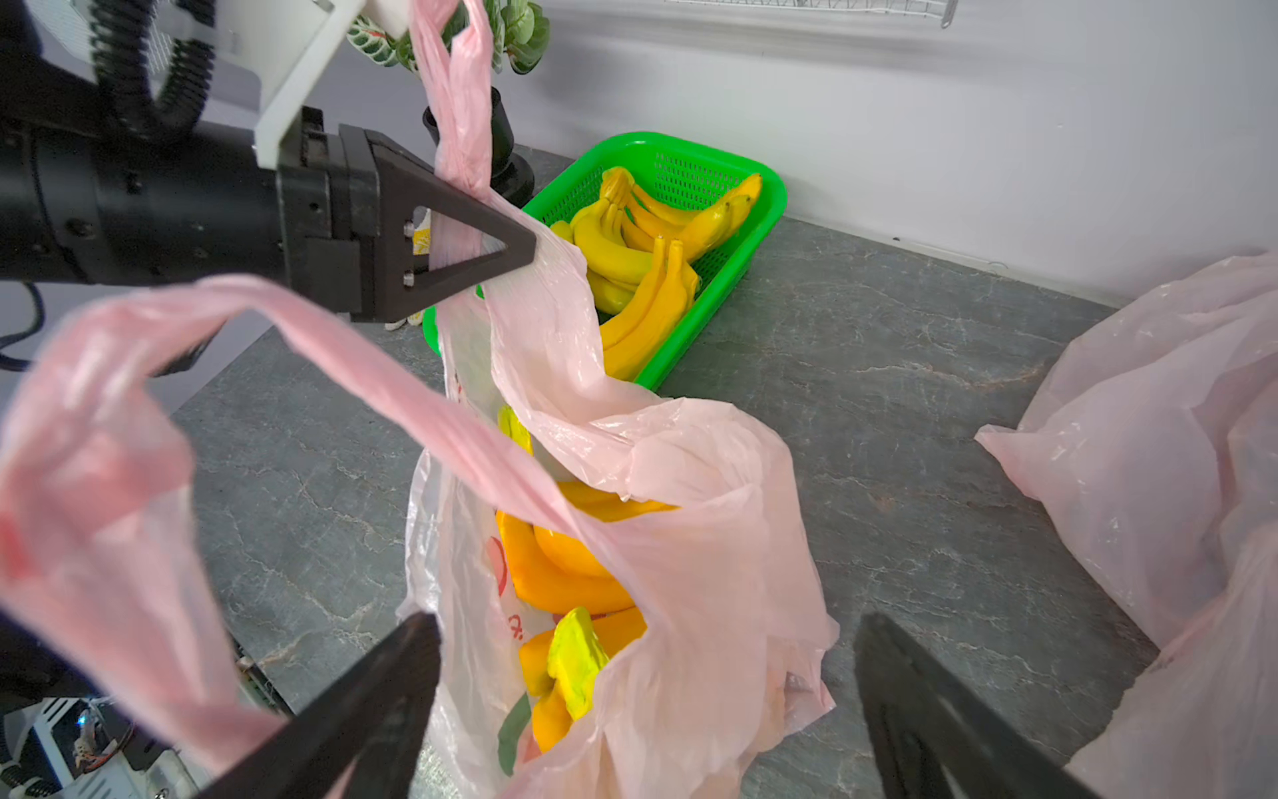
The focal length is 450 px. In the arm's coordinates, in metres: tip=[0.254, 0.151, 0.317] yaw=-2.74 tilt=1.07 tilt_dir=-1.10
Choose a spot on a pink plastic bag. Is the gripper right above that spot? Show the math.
Pink plastic bag: pixel (1142, 445)
Going straight down, the gripper lands at: (698, 699)
Gap right in the picture ≈ 0.309 m
Gap up in the picture ≈ 0.131 m
Picture right, in the arm's axes = (cos(yaw), sin(yaw)) = (cos(-2.74), sin(-2.74)) = (-0.920, -0.391)
Picture up, in the arm's axes = (-sin(yaw), cos(yaw)) = (0.391, -0.920)
Move = gap right × picture right + gap up × picture up = 0.309 × (-0.920, -0.391) + 0.131 × (0.391, -0.920) = (-0.233, -0.241) m
Goal = tip + move = (0.254, 0.151) + (-0.233, -0.241) = (0.021, -0.090) m
Distance to move = √((-0.233)² + (-0.241)²) = 0.335 m
Lined up (within 0.02 m)? 0.335 ≥ 0.02, so no
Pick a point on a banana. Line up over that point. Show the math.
Banana: pixel (623, 323)
Going straight down, the gripper lands at: (698, 699)
Gap right in the picture ≈ -0.049 m
Gap up in the picture ≈ 0.276 m
Picture right, in the arm's axes = (cos(yaw), sin(yaw)) = (cos(-2.74), sin(-2.74)) = (-0.920, -0.391)
Picture up, in the arm's axes = (-sin(yaw), cos(yaw)) = (0.391, -0.920)
Move = gap right × picture right + gap up × picture up = -0.049 × (-0.920, -0.391) + 0.276 × (0.391, -0.920) = (0.153, -0.235) m
Goal = tip + move = (0.254, 0.151) + (0.153, -0.235) = (0.407, -0.084) m
Distance to move = √(0.153² + (-0.235)²) = 0.280 m
Already lined up (within 0.02 m)? 0.280 ≥ 0.02, so no
